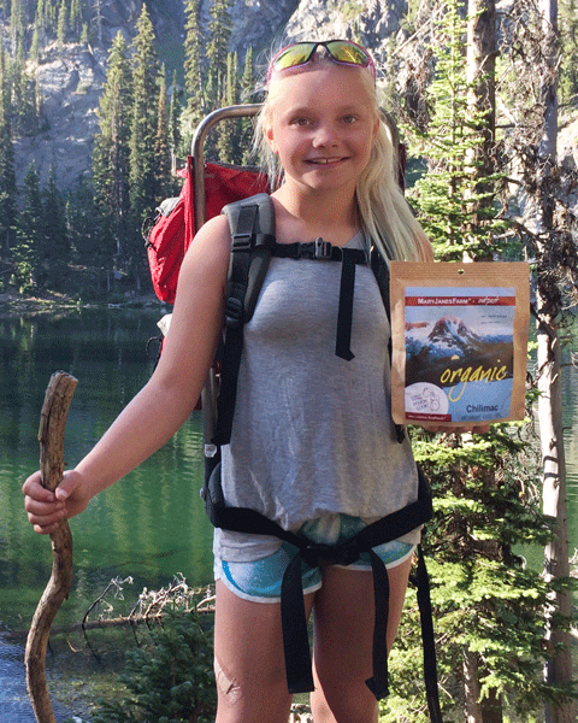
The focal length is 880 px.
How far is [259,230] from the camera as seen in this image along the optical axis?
5.16ft

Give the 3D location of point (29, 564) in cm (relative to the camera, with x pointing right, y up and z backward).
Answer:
(-372, -291, -1266)

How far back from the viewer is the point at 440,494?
5766 mm

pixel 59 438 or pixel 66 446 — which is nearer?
pixel 59 438

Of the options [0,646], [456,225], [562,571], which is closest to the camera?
[456,225]

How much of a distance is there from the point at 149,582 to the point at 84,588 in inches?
38.6

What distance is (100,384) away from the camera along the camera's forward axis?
25.8 m

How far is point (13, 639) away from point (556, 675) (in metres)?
6.19

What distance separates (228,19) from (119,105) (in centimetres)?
1247

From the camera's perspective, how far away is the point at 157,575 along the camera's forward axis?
12.6 meters

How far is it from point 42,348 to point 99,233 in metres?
22.6

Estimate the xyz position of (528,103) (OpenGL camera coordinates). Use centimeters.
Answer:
(206, 223, -761)

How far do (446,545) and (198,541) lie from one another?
8.83 metres

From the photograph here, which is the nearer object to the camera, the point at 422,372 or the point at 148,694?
the point at 422,372

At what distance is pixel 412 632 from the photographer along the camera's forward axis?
5.93 m

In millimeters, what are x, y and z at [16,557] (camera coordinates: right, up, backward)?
(-4026, -2888, -13016)

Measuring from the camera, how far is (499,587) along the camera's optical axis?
5441 mm

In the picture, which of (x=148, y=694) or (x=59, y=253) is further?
(x=59, y=253)

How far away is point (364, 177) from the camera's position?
1.71 meters

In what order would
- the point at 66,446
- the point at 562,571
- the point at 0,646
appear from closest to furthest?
the point at 562,571 → the point at 0,646 → the point at 66,446

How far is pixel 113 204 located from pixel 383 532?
55.1 metres

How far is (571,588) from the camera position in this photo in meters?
5.91

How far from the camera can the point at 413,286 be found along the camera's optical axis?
1610 mm
